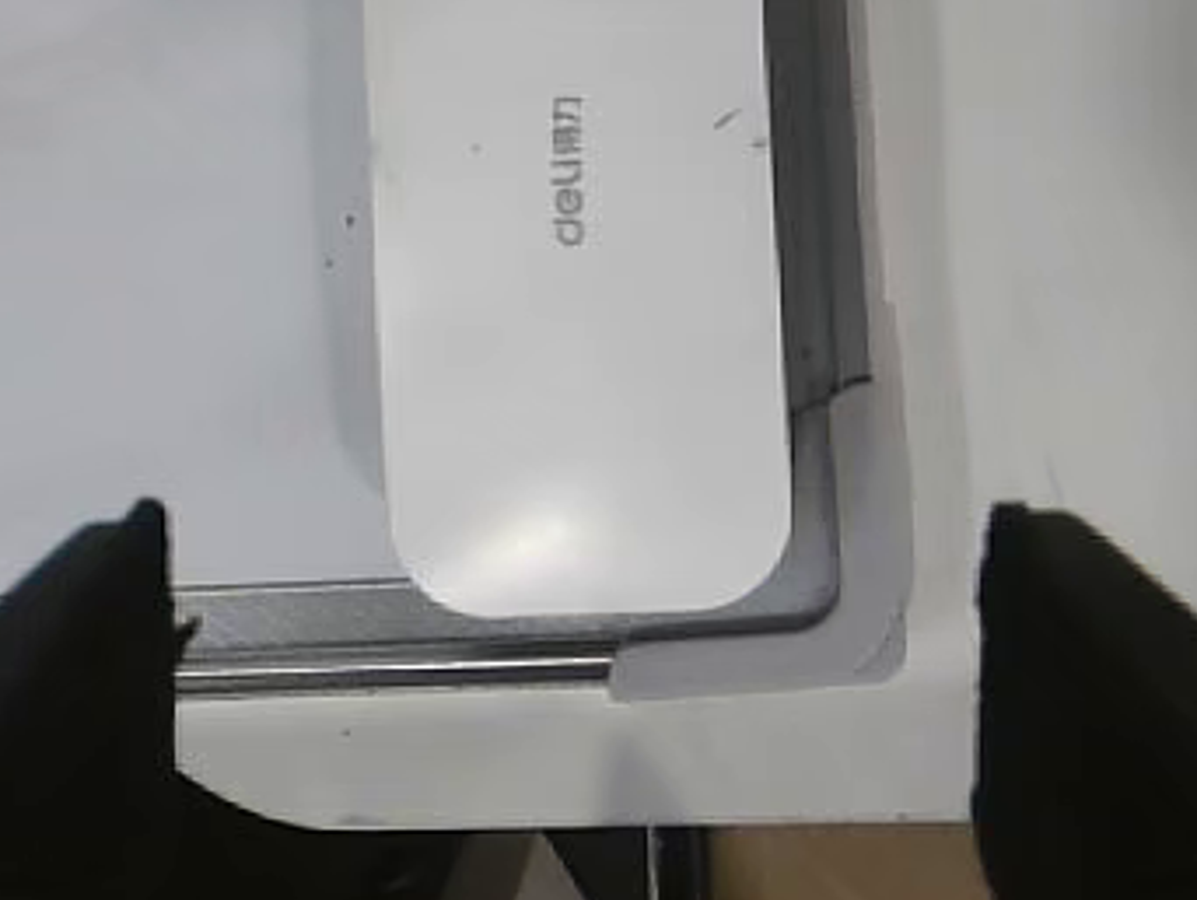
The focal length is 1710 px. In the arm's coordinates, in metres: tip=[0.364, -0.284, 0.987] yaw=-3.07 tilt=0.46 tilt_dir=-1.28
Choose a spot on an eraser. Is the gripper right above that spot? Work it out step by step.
Eraser: pixel (575, 299)
Where the gripper would land: (645, 450)
Error right in the picture ≈ -0.010 m
Error up in the picture ≈ 0.023 m
Picture right, in the arm's axes = (cos(yaw), sin(yaw)) = (cos(-3.07), sin(-3.07)) = (-0.997, -0.072)
Picture up, in the arm's axes = (-sin(yaw), cos(yaw)) = (0.072, -0.997)
Move = error right × picture right + error up × picture up = -0.010 × (-0.997, -0.072) + 0.023 × (0.072, -0.997) = (0.012, -0.022) m
New position = tip + move = (0.364, -0.284) + (0.012, -0.022) = (0.376, -0.306) m
Length of the move = √(0.012² + (-0.022)²) = 0.025 m
Lined up (within 0.02 m)? 0.025 ≥ 0.02, so no
